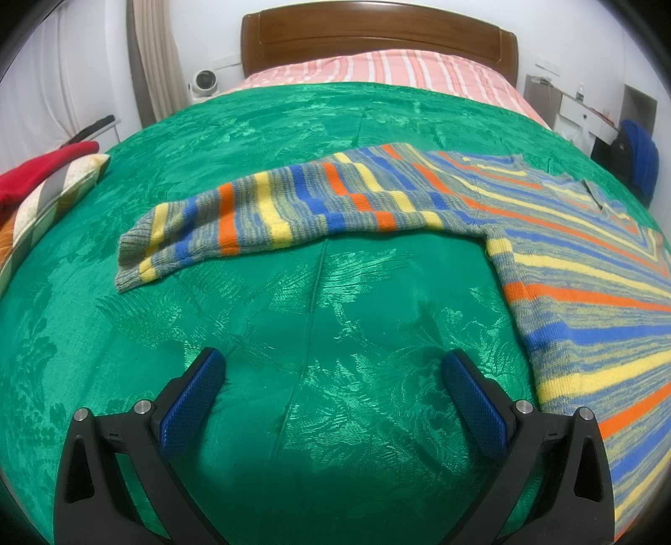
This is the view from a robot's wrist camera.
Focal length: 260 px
Prompt: How far is point (301, 258) away from point (468, 205)? (in cm) No need to be exact. Don't use digits.
Response: twelve centimetres

Prompt: Out of point (301, 258) and point (468, 205), which is closer in?
Response: point (301, 258)

Prompt: ok so point (405, 455) and point (454, 197), which one is further away from the camera in this shot
Response: point (454, 197)

Prompt: Which would the camera see as farther away: point (308, 333) or point (258, 159)?
Response: point (258, 159)

